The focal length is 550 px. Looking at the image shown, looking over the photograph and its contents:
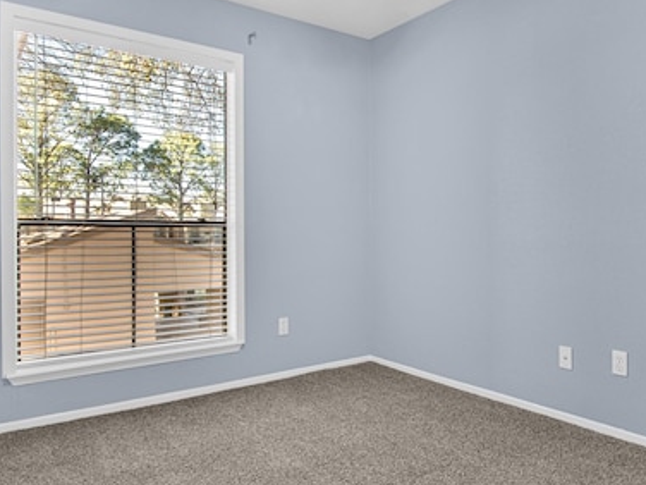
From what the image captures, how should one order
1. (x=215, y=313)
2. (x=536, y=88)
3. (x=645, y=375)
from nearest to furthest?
(x=645, y=375) → (x=536, y=88) → (x=215, y=313)

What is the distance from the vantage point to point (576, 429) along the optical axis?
272cm

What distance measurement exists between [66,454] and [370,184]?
270 cm

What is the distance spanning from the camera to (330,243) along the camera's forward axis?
4066 millimetres

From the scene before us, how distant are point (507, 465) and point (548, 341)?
0.88m

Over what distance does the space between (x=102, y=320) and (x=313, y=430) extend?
1386 millimetres

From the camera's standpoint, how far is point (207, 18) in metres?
3.55

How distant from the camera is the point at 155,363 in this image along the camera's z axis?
131 inches

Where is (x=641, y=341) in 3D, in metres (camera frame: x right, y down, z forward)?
(1.51, 0.47, 2.51)

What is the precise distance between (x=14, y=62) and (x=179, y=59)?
0.89 metres

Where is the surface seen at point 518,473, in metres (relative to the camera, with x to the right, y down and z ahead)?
(0.81, 0.96, 2.23)

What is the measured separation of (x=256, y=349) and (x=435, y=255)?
1363mm

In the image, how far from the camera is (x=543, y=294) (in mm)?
2976

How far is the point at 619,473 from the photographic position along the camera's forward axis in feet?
7.18

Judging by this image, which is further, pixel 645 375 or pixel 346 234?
pixel 346 234

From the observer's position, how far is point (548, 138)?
2947mm

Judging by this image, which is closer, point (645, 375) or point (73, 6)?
point (645, 375)

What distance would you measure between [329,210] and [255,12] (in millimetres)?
1420

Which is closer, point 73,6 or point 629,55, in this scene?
point 629,55

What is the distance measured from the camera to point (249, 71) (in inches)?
146

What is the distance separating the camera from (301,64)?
12.9ft

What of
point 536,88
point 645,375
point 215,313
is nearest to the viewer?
point 645,375

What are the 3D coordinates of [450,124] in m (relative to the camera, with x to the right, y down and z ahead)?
(0.84, -0.76, 3.55)
